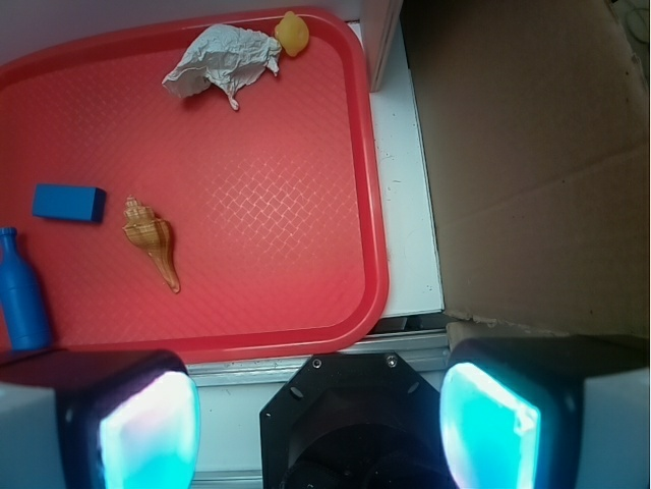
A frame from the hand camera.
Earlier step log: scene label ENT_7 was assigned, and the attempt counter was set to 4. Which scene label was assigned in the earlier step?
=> ENT_7
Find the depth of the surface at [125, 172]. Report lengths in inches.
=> 11.8 inches
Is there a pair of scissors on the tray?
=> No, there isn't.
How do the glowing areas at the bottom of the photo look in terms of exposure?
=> They are very bright and partly washed out, with a cyan tint.
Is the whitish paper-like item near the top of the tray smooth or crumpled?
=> It is crumpled.
